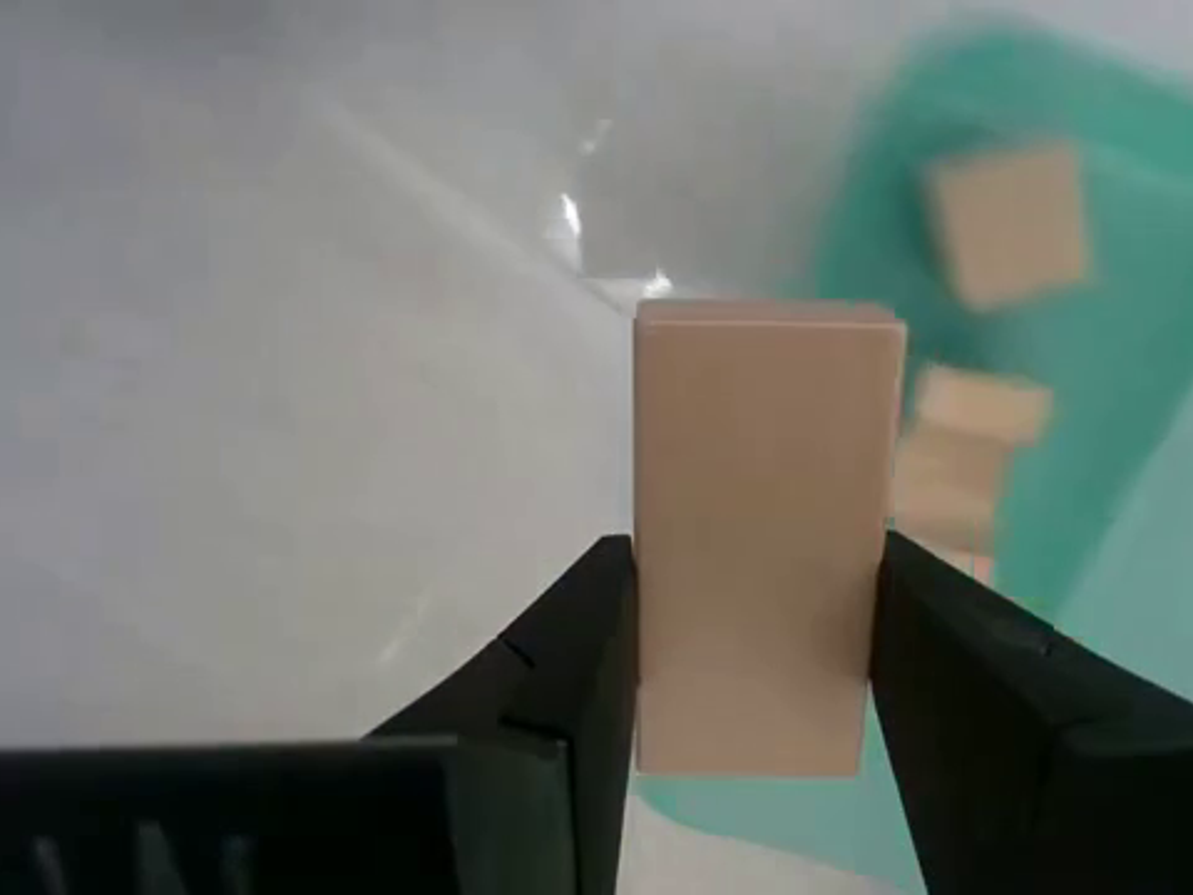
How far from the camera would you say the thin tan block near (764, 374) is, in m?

0.092 m.

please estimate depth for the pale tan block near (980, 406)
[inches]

7.5 in.

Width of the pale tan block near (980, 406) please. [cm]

1.5 cm.

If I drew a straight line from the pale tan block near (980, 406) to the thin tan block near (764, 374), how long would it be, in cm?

11.7 cm.

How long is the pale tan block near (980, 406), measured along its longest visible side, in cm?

3.3 cm.

